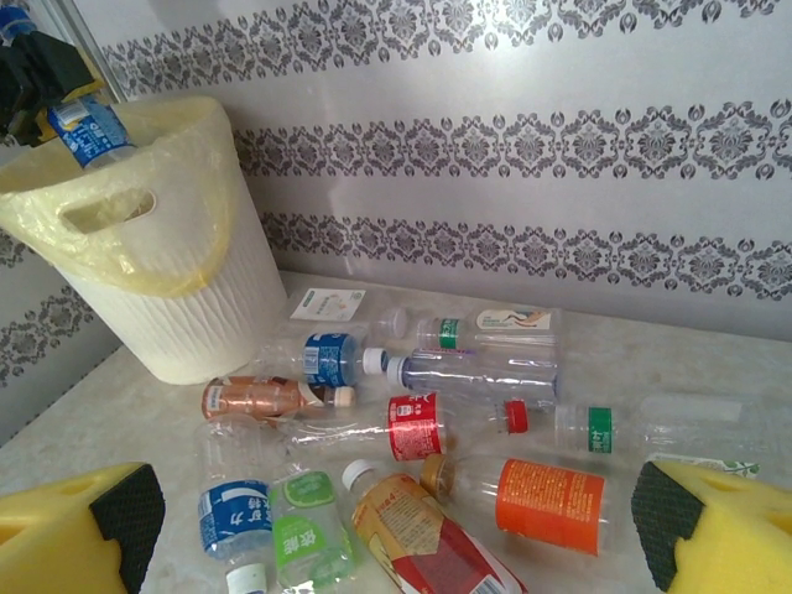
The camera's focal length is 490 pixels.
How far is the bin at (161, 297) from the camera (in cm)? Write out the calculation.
True size ≈ 34.2 cm
Edge pixels: (93, 107), (182, 383)
Size in the image = √((182 - 93)² + (383 - 107)²) = 290 px
Depth = focal length · true size / size in the image = 490 · 34.2 / 290 = 57.8 cm
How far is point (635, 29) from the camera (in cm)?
40.4
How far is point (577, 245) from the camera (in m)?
0.56
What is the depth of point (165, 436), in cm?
58.4
